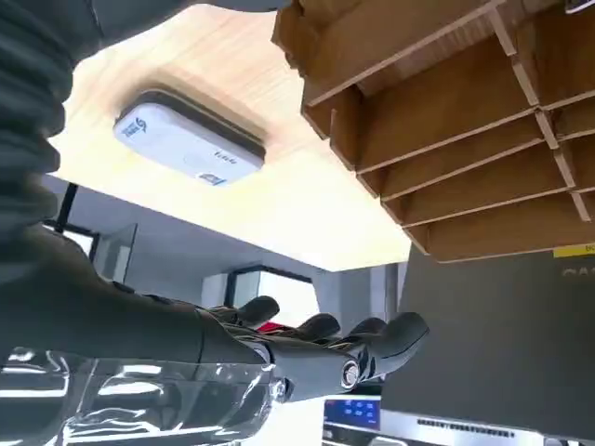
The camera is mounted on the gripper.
- What's the extra depth of the surface at x=231, y=127 beyond the surface at x=152, y=37?
- 9.2 cm
- Judging from the image, how far is the surface at x=553, y=195 from the surface at x=443, y=183?
- 6.2 cm
- which one is more distant the surface at x=510, y=187 or the surface at x=443, y=183
- the surface at x=443, y=183
- Estimate the true distance between the surface at x=231, y=127 and the surface at x=561, y=328.
- 33.0 cm
- Between the surface at x=152, y=37 and the surface at x=197, y=23, how far is it?
- 4.0 cm
